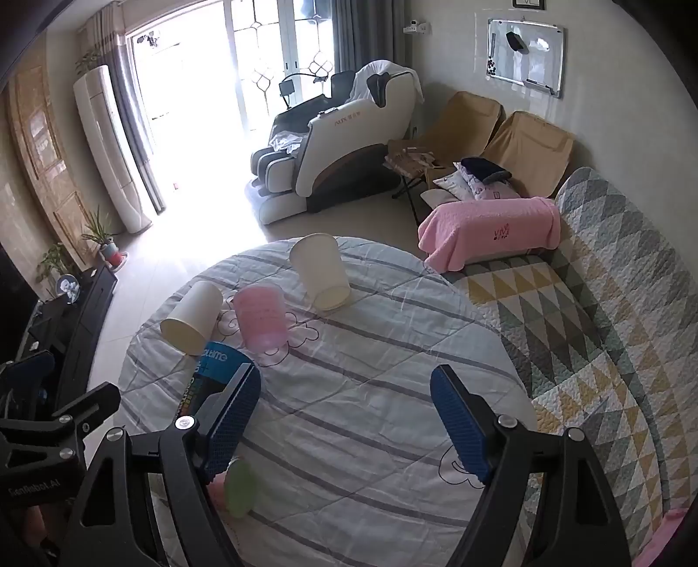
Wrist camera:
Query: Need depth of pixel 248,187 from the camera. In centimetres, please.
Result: ~183.8 centimetres
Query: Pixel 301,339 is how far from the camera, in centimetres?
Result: ~33.8 centimetres
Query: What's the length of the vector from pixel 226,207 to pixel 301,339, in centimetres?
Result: ~207.6 centimetres
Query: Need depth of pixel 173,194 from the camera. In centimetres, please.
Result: ~238.5 centimetres
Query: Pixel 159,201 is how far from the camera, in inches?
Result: ~82.8 inches
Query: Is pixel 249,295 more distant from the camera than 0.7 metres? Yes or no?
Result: no
